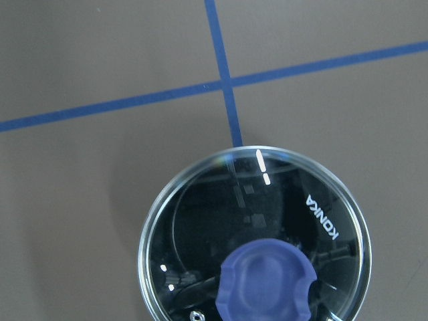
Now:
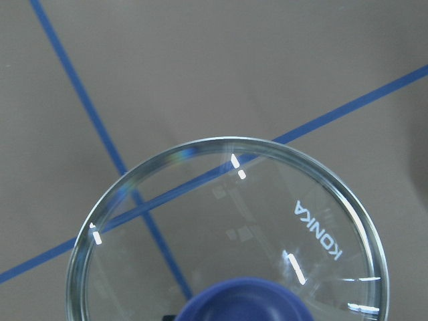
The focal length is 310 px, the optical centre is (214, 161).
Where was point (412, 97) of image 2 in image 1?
[143, 118]
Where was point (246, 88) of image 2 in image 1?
out of view
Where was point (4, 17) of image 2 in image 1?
out of view
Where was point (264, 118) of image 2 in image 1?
out of view
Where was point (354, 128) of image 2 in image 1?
[77, 134]
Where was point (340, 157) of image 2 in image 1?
[57, 159]
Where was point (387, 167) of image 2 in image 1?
[102, 183]
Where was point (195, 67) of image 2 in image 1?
out of view
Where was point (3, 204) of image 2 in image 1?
out of view
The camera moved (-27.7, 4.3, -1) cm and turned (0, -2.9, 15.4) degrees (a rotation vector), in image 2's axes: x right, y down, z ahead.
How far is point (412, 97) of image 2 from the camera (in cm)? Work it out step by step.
Same point in image 1: (143, 118)
Lens distortion: small
With the camera's turn undone = (143, 118) rotated by (0, 2.9, -15.4) degrees = (150, 137)
Parallax in x = 150 - 412 = -262 px
Pixels from centre = 150 - 214 = -64 px
Depth = (focal length * move right - pixels from centre * move ahead) / parallax = (310 * (-27.7) - (-64) * (-1)) / (-262) = (-8587 - 64) / (-262) = -8651 / (-262) = 33.0 cm
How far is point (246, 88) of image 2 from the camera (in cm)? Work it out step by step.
Same point in image 1: out of view, so can't triangulate
Depth by eye ≈ 33.5 cm
